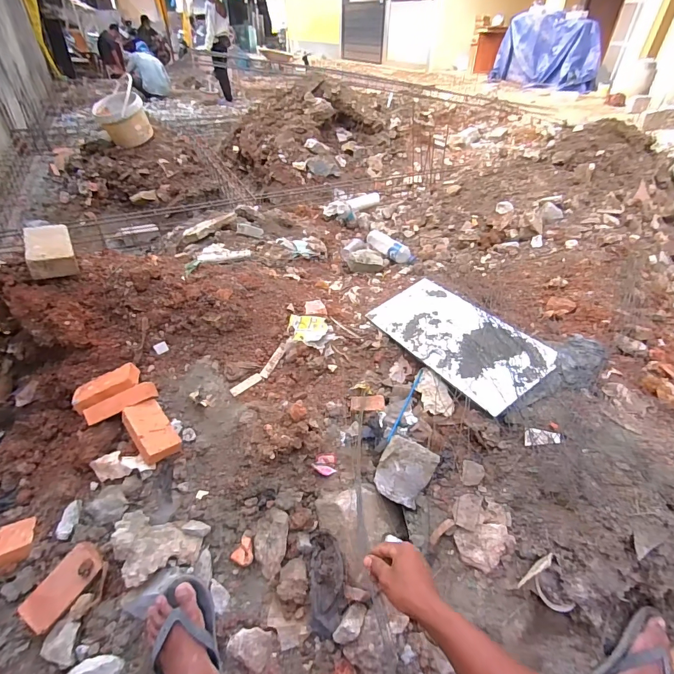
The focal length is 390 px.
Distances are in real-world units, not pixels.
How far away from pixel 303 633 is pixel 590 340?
3.079ft

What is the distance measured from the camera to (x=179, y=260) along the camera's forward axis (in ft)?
5.066

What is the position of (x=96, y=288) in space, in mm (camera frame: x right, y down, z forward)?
(-695, -140, 1116)

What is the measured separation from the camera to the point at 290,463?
89.8 centimetres

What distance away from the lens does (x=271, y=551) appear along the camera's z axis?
81.5 centimetres

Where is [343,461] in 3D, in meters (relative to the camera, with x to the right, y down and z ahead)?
(0.015, 0.300, 0.927)

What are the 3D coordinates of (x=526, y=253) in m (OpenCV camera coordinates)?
(0.661, -0.290, 1.347)

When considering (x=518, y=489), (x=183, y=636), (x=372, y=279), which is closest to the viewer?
(x=183, y=636)

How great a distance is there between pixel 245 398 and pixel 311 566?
42.1 centimetres

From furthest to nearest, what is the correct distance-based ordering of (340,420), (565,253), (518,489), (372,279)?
(372,279) > (565,253) > (340,420) > (518,489)

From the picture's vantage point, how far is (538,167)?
1740mm

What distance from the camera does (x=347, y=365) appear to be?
1088mm

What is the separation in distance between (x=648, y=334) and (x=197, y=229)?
169.3 centimetres

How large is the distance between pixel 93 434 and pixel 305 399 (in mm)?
533

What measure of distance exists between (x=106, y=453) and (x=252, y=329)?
0.485 metres

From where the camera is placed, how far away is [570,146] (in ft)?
5.917

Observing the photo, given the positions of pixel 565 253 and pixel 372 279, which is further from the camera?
pixel 372 279

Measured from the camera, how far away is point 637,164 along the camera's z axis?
1760 mm

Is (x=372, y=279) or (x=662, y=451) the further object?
(x=372, y=279)

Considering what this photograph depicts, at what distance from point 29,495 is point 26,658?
362mm

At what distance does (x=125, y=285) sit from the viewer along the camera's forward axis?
113.1 cm

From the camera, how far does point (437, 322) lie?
1.116 m

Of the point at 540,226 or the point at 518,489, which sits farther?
the point at 540,226
